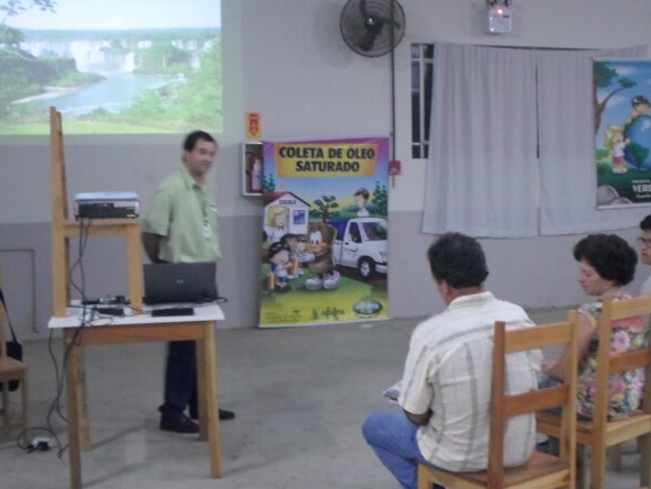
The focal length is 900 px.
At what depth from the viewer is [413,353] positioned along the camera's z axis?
250 centimetres

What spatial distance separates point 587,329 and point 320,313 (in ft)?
13.2

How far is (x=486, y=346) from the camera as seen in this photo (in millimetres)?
2452

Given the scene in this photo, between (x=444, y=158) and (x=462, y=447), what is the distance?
4.75 m

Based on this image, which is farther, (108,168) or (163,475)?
(108,168)

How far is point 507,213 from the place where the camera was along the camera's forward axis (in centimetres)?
724

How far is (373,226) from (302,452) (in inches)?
126

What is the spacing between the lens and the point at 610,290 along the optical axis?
3053 millimetres

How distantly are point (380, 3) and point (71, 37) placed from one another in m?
2.26

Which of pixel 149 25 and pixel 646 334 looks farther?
pixel 149 25

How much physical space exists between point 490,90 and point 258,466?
4.28m

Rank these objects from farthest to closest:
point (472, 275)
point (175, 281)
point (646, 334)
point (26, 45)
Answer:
point (26, 45)
point (175, 281)
point (646, 334)
point (472, 275)

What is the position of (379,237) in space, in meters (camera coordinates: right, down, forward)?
(0.42, -0.05, 6.95)

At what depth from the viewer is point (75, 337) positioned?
3.47 m

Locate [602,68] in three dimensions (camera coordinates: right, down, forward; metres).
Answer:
(2.30, -1.46, 7.39)

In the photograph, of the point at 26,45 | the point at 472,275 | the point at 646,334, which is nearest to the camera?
the point at 472,275

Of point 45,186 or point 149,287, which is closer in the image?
point 149,287

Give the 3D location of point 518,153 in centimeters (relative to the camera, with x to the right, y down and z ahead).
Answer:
(157, -74, 723)

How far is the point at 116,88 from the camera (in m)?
6.53

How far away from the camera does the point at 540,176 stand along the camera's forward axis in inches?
288

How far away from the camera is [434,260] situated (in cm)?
261

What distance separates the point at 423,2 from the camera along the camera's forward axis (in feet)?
23.1

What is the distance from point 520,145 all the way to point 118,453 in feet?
14.6
